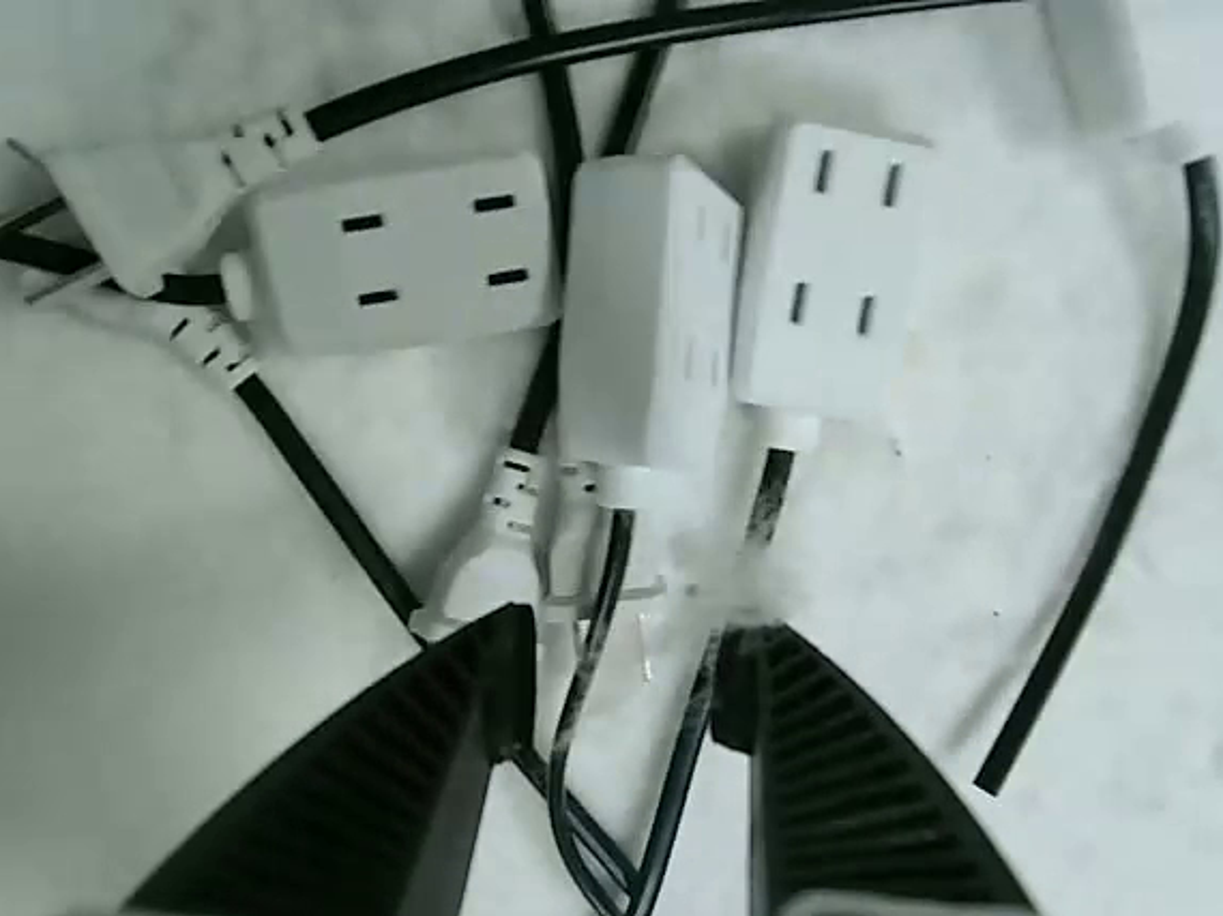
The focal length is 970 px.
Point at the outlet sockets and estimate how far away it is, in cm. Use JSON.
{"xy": [393, 282], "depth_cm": 16.1}
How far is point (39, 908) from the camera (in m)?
0.20
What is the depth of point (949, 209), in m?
0.19
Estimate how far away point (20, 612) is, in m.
0.19
